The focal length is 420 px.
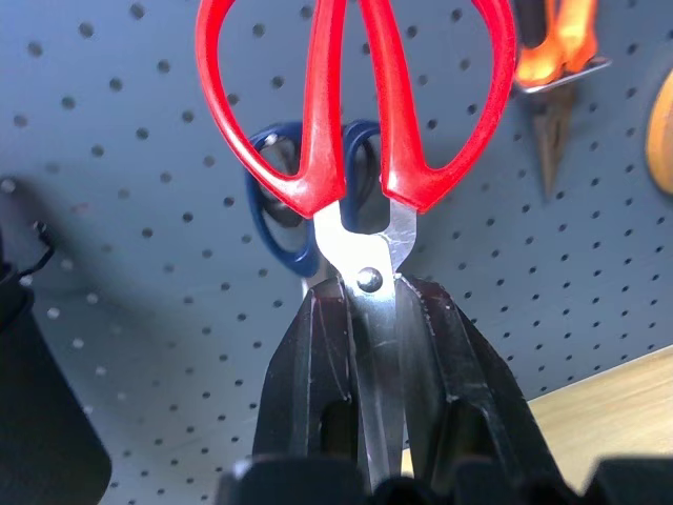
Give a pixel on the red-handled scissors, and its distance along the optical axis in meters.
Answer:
(398, 116), 0.094 meters

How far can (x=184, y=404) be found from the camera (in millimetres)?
294

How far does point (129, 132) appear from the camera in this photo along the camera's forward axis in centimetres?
20.4

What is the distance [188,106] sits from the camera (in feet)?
0.666

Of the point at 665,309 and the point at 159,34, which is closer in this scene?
the point at 159,34

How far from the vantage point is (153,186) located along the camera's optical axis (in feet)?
0.714

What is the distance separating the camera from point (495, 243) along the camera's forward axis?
0.269m

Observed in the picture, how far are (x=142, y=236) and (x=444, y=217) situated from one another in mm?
175

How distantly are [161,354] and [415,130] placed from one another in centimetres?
23.8

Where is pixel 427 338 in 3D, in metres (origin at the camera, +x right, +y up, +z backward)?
(0.017, -0.015, -0.076)

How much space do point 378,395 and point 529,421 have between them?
1.64 inches

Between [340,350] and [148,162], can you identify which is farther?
[148,162]

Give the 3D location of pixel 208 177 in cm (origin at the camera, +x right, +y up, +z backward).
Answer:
(-6.7, 4.2, -21.9)

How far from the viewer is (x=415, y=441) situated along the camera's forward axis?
0.259 feet

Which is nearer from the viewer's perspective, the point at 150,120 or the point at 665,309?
the point at 150,120

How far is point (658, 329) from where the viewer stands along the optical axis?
1.089 feet

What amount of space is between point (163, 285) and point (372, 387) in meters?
0.185

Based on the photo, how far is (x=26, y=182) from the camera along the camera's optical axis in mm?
207
